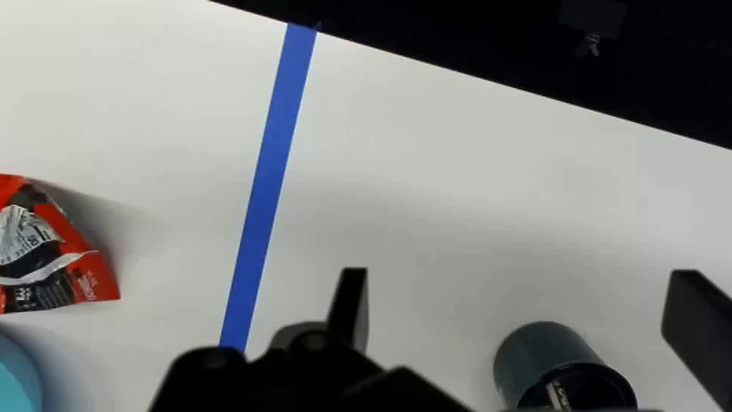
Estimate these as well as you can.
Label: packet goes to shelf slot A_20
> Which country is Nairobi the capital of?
Kenya
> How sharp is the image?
Slightly soft
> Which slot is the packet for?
A_20
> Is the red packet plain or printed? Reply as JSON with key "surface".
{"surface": "printed"}
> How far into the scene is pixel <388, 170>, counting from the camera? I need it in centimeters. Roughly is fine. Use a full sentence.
From where the picture was taken, pixel <388, 170> is about 48 centimetres away.
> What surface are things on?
A plain white surface
